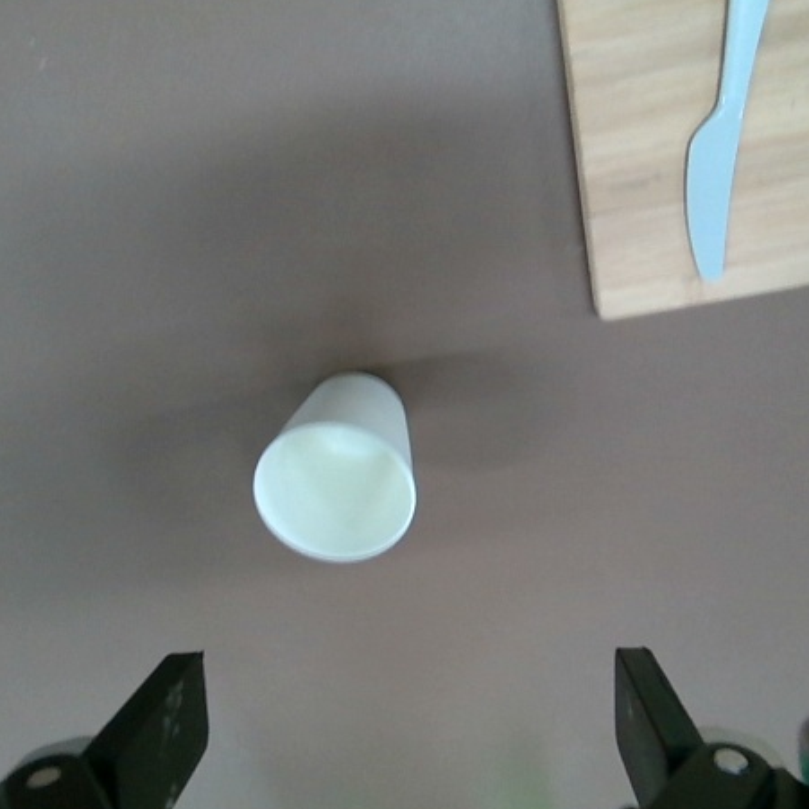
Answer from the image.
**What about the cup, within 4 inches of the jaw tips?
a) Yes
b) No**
b)

